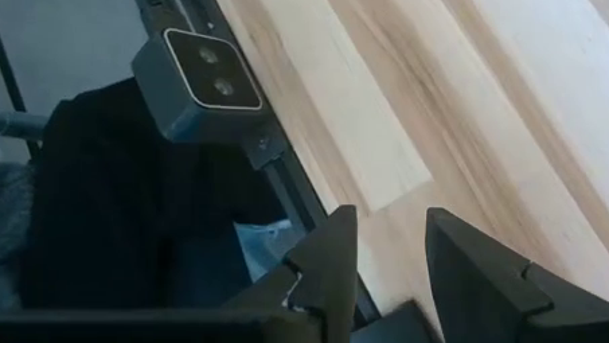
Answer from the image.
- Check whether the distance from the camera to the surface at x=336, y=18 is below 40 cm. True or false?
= True.
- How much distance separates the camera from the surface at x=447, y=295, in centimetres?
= 8.7
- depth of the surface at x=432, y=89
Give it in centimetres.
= 18.5
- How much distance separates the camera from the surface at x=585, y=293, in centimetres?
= 6.1
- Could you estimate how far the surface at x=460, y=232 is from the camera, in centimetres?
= 8.6
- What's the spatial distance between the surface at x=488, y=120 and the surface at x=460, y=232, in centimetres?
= 10.4
